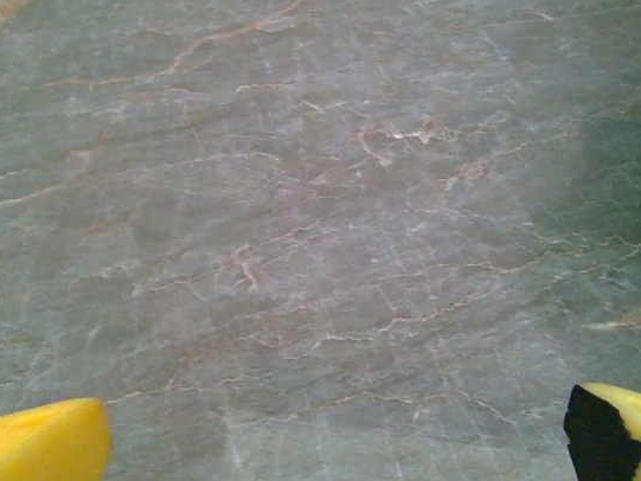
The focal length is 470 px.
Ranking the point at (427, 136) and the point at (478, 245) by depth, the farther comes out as the point at (427, 136).
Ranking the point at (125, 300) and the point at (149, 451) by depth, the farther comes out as the point at (125, 300).
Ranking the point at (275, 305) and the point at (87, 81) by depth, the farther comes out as the point at (87, 81).
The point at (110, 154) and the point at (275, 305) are 13.0cm apart.
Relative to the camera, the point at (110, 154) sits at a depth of 24.3cm.
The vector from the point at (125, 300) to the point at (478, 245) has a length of 14.5cm.
